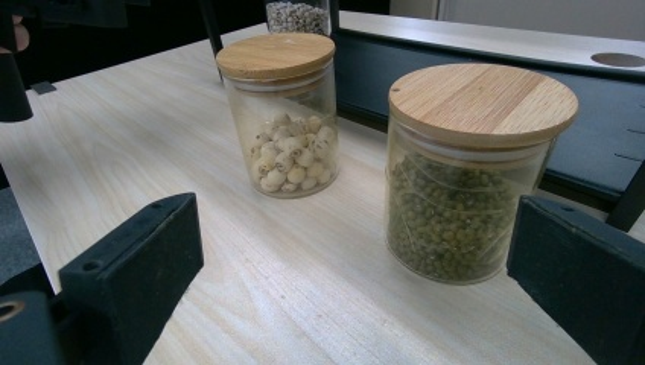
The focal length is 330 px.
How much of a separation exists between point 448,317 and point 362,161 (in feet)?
0.416

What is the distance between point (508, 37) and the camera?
482 millimetres

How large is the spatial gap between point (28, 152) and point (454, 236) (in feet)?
1.155

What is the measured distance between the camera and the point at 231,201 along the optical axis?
8.59 inches

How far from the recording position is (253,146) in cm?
20.4

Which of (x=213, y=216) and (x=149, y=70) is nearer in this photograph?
(x=213, y=216)

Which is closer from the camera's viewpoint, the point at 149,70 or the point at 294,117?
the point at 294,117

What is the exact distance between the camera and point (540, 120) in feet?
0.363

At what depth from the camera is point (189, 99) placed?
361 millimetres

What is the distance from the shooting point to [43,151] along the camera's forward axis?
29.0 centimetres

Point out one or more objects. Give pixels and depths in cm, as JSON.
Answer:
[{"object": "bean jar", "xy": [285, 114], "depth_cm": 18.6}, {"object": "green jar", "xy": [469, 172], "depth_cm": 11.8}]

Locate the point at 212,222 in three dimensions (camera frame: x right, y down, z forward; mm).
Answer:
(-68, 25, 204)

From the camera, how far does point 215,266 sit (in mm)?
176

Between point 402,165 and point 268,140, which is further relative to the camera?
point 268,140

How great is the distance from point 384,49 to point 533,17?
145.3cm

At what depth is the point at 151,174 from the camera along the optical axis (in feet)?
0.818

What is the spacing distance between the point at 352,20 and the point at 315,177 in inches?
20.94

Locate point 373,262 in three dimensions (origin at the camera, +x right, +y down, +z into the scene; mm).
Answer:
(27, 42, 173)
